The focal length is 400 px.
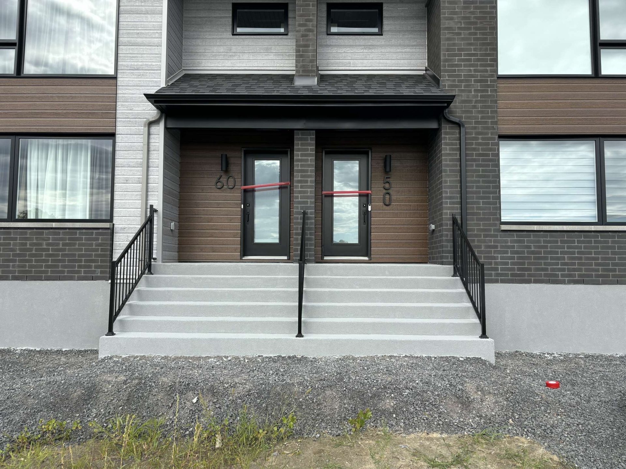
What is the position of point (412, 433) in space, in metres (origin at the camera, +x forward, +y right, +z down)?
(3.11, 0.77, 1.53)

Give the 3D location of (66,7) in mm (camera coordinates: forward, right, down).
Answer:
(6086, -3703, -3423)

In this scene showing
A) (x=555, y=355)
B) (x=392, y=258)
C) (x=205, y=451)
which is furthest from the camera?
(x=392, y=258)

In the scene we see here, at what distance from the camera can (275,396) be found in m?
3.48

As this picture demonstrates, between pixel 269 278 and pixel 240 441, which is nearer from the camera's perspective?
pixel 240 441

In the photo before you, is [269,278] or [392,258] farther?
[392,258]

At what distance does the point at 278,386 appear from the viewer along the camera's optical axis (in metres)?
3.62

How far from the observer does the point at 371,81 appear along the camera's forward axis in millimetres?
6336

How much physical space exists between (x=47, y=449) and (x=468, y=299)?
438 centimetres

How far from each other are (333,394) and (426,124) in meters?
4.09

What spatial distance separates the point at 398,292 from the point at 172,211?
363cm

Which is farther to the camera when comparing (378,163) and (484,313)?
(378,163)

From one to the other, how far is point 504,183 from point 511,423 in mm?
3673

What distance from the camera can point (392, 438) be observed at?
3020 mm

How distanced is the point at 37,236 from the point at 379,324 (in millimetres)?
4908

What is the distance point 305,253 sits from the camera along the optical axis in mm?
5859

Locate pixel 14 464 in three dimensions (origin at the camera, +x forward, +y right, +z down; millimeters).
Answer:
(2660, -1959, 1516)

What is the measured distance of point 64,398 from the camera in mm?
3455

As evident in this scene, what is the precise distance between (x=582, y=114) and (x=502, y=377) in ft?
13.5

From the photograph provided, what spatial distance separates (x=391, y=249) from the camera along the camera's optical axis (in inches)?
258

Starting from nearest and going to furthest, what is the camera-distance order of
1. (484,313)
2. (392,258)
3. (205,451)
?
(205,451), (484,313), (392,258)

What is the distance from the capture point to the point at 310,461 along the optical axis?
2.75m

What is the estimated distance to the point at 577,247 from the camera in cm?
563
